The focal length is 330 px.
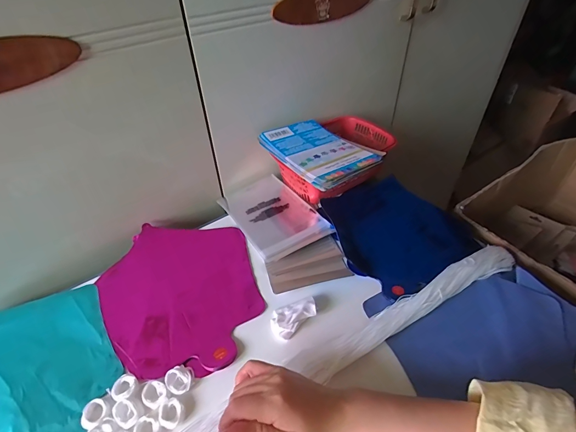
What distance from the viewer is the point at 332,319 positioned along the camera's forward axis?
1.384 feet

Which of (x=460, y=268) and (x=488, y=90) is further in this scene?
(x=488, y=90)

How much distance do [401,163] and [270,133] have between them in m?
0.758

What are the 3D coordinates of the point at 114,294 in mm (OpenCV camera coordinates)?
(-239, 108, 453)

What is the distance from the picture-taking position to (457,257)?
1.699 ft

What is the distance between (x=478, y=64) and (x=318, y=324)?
0.874m

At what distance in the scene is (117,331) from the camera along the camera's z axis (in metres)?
0.413

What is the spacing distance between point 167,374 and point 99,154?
1.602ft

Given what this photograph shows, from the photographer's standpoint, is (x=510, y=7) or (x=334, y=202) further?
(x=510, y=7)

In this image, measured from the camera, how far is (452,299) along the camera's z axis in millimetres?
432

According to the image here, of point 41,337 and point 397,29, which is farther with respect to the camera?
point 397,29

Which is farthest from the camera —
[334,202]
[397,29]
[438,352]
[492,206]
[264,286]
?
[492,206]

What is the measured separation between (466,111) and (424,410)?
101.3 centimetres

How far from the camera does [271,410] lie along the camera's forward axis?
267mm

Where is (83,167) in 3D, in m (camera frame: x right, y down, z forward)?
(-0.405, -0.096, 0.651)

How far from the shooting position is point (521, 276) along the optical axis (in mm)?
470

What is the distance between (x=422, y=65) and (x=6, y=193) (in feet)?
3.354

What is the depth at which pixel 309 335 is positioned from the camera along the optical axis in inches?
15.94

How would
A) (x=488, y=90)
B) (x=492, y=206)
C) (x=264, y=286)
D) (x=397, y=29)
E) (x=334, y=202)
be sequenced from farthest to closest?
(x=488, y=90) > (x=492, y=206) > (x=397, y=29) > (x=334, y=202) > (x=264, y=286)

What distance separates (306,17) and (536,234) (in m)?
0.688

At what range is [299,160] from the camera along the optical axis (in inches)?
20.46

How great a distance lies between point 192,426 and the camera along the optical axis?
1.089 ft

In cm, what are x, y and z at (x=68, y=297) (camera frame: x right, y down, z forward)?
(-30.5, 11.3, 45.6)
